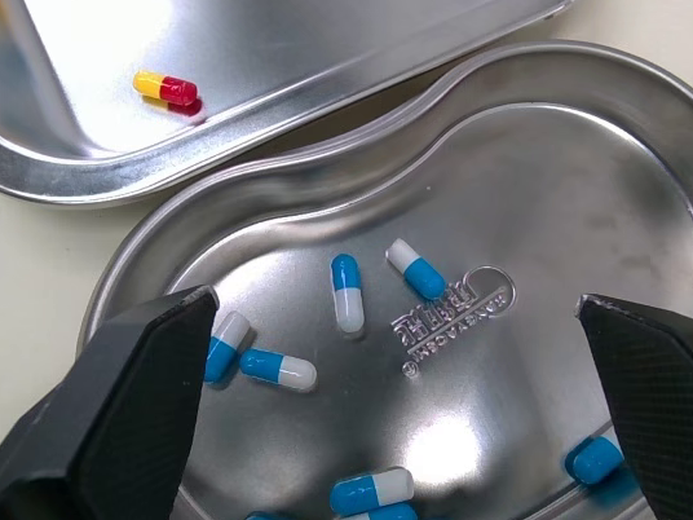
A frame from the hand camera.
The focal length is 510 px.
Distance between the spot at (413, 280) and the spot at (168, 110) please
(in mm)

96 mm or so.

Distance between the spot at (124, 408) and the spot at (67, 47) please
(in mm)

157 mm or so.

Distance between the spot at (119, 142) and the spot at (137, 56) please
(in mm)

36 mm or so.

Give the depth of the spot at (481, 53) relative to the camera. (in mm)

I'd say 144 mm.

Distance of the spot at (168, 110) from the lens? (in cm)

The camera is 16.4 cm from the spot at (168, 110).

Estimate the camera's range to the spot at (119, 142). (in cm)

I'd estimate 15.8 cm.

